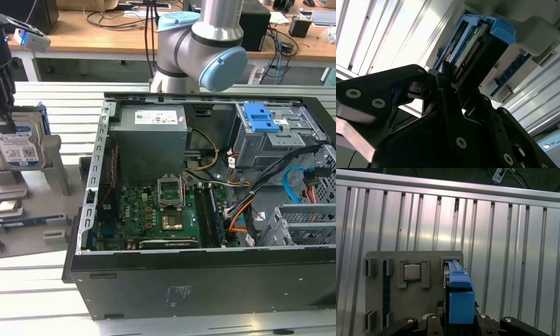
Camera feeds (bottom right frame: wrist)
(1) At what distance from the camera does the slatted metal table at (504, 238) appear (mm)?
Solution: Close to 308 mm.
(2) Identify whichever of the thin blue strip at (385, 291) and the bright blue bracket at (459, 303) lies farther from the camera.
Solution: The thin blue strip, I'd say.
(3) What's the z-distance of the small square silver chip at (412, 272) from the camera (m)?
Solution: It's roughly 0.283 m from the lens.
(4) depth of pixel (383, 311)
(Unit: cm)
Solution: About 26.8 cm from the camera.
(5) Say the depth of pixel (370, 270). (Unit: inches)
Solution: 10.6 in, roughly.
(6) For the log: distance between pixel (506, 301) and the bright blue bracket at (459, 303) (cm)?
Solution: I get 23.5 cm.
